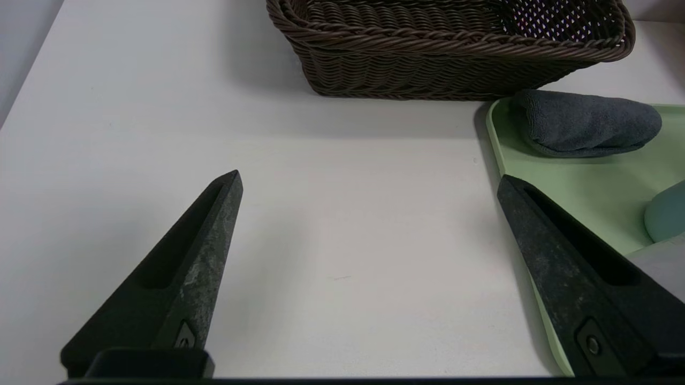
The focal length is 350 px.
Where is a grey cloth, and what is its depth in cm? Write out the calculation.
Pixel: (579, 126)
Endpoints: (517, 120), (656, 134)
Span in the image = √((656 - 517)² + (134 - 120)²) = 140 px
Actual span ≈ 12.5 cm
Distance from the camera = focal length × actual span / span in the image = 350 × 12.5 / 140 = 31.2 cm
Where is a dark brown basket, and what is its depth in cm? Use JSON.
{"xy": [448, 49], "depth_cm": 25.0}
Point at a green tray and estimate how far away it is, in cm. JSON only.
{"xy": [605, 187], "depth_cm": 32.4}
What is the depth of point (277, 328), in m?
0.24
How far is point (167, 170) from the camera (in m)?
0.28
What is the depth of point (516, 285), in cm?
27.2
